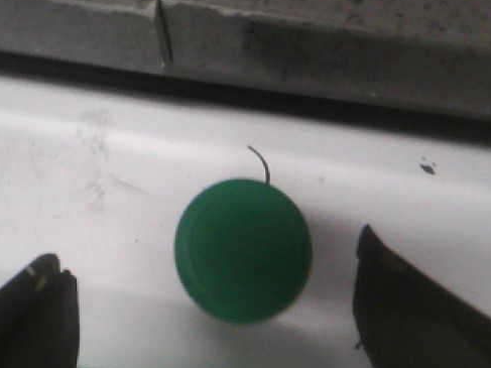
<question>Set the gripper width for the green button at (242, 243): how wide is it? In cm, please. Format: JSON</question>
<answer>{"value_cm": 3.7}</answer>
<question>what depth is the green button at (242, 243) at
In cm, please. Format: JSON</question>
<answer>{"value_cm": 13.6}</answer>
